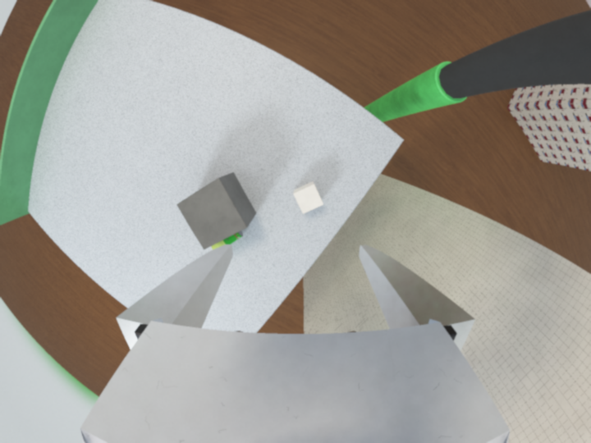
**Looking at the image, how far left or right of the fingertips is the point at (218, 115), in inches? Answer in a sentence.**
The TCP must translate sideways to align with the point at (218, 115), by 6 inches to the left.

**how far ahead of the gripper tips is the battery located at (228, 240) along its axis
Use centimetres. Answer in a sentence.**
The gripper's remaining advance to be level with the battery located at (228, 240) is 29 centimetres.

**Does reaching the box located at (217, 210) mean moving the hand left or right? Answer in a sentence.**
For alignment with the box located at (217, 210), the direction of travel is left.

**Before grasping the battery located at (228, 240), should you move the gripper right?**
no

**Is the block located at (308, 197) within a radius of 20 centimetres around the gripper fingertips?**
no

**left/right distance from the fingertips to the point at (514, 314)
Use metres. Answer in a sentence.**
Measured sideways from the fingers, the position of the point at (514, 314) is 0.38 metres to the right.

